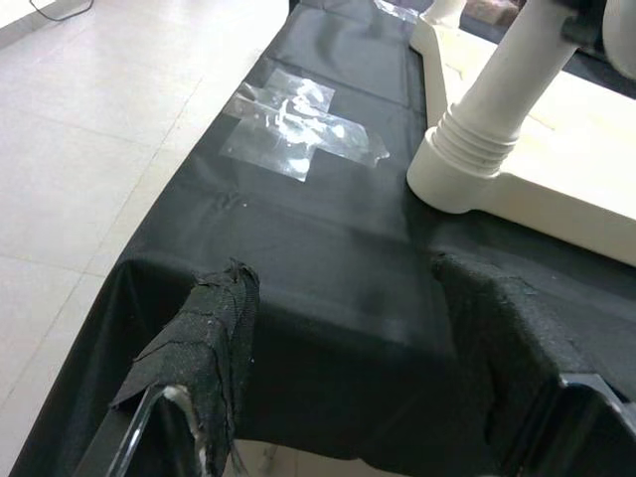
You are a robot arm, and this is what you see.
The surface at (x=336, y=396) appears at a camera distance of 0.221 m.
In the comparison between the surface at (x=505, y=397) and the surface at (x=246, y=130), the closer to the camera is the surface at (x=505, y=397).
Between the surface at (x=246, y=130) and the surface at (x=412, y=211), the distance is 0.132 m.
